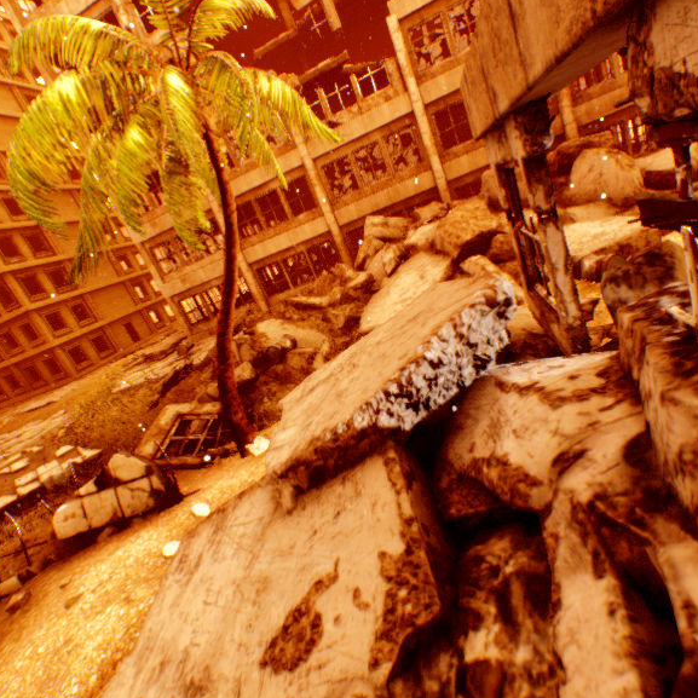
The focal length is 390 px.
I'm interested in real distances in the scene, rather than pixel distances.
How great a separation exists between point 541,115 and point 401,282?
30.2ft

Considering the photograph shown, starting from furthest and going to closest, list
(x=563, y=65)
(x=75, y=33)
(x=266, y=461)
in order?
(x=75, y=33)
(x=266, y=461)
(x=563, y=65)

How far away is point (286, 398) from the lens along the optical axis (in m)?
5.36

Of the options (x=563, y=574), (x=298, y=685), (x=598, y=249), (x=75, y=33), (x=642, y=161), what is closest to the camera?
(x=563, y=574)

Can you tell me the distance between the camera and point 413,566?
234cm

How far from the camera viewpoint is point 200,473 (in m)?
7.72

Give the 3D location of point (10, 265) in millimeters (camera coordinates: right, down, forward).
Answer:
(-25247, -6263, 29058)

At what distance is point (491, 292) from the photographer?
327 cm

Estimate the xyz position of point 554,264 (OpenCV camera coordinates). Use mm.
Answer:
(1863, -770, 3469)

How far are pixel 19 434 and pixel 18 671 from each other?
70.0ft

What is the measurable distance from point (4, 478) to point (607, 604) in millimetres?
15708

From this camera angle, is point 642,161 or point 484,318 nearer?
point 484,318

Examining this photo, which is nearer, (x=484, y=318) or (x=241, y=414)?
(x=484, y=318)

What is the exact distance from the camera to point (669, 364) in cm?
164

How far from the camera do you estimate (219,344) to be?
7.16m

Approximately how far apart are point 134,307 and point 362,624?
42.5 meters

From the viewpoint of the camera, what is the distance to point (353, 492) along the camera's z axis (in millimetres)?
3036

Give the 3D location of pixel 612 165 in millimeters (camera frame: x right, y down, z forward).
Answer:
(6999, -4887, 10097)

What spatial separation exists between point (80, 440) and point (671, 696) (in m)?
15.0

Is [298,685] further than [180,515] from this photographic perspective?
No

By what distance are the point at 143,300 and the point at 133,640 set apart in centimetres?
4172

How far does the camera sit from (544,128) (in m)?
2.86

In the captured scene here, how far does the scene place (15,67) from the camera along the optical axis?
5696 mm
